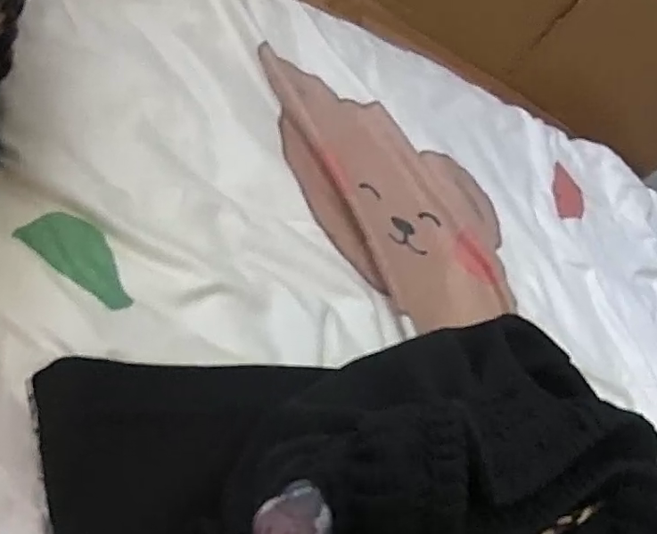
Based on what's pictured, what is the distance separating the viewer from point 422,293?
0.372 metres

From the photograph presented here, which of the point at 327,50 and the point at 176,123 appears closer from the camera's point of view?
the point at 176,123

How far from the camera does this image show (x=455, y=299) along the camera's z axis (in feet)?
1.266

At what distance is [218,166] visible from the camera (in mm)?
339

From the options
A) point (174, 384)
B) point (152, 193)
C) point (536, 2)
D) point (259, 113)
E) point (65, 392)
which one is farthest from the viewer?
point (536, 2)

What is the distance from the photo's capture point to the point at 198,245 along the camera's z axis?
30.0 cm

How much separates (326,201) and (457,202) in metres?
0.117

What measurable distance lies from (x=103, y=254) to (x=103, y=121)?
81 mm

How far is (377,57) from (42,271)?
34.8 cm

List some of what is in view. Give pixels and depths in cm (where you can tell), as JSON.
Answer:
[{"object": "white bear-print bedsheet", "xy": [192, 110], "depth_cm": 35.3}, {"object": "black knit garment", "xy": [415, 448]}]

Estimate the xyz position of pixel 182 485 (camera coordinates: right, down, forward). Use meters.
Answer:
(-0.052, 0.077, 0.220)

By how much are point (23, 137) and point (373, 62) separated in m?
0.300

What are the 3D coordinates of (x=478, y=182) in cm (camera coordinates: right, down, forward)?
(11.3, -6.6, 48.7)

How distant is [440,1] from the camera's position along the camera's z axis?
631mm

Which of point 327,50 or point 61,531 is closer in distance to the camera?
point 61,531

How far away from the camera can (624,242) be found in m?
0.601

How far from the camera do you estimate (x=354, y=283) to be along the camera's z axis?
34.3cm

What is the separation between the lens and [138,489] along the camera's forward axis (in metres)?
0.208
